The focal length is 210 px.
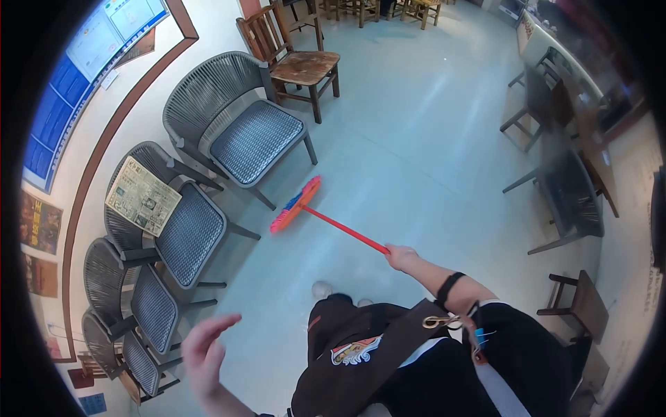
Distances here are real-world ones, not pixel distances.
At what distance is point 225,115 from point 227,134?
11.92 inches

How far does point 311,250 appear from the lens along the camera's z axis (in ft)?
4.597

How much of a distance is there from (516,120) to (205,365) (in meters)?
2.079

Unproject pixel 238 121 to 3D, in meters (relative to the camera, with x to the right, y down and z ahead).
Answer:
(-0.599, -0.553, 1.007)

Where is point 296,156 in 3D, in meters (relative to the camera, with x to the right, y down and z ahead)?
(-0.284, -0.370, 1.201)

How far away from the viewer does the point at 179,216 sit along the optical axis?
0.875 m

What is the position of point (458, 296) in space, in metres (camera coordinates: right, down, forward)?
(0.218, 0.147, 0.343)

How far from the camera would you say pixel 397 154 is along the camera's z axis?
1955mm

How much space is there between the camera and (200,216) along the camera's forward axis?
88.1cm

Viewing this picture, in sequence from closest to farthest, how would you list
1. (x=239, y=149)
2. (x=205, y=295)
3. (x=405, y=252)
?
(x=405, y=252) < (x=239, y=149) < (x=205, y=295)

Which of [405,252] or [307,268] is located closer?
[405,252]

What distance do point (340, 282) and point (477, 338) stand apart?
1.130 meters

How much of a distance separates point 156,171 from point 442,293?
4.021 ft

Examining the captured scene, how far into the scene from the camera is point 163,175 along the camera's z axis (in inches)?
29.54

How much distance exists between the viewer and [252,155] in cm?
94.5

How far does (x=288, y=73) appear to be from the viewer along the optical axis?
1049 millimetres

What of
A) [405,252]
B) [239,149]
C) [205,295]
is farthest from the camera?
[205,295]

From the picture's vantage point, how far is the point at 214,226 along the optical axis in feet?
2.841

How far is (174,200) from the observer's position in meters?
0.882

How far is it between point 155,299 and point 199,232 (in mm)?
519

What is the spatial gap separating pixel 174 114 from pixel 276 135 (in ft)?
1.908

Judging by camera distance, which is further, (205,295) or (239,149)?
(205,295)
